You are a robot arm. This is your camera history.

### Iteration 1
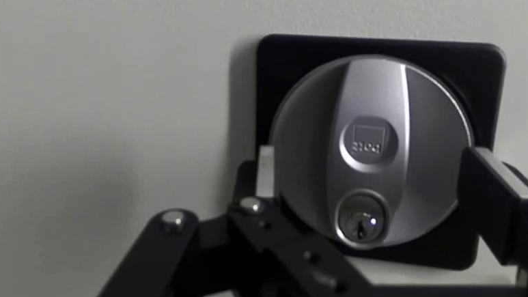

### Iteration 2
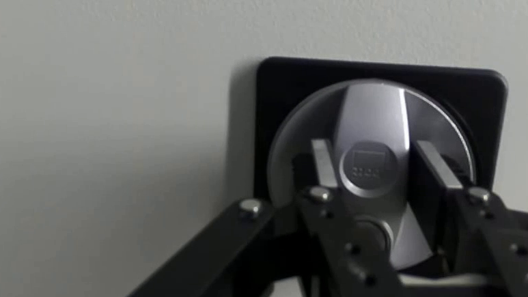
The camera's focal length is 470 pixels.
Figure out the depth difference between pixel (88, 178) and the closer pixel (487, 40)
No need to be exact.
About 5 cm
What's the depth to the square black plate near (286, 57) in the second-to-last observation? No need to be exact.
About 18 cm
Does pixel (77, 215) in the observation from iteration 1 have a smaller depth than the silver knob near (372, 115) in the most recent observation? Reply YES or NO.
NO
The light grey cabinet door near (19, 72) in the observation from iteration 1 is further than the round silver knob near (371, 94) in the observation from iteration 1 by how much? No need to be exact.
About 4 cm
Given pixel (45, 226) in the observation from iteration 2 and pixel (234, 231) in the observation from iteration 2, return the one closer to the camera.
Pixel (234, 231) in the observation from iteration 2
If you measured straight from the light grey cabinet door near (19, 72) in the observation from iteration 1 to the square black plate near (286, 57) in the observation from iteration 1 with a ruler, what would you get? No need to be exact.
About 12 cm
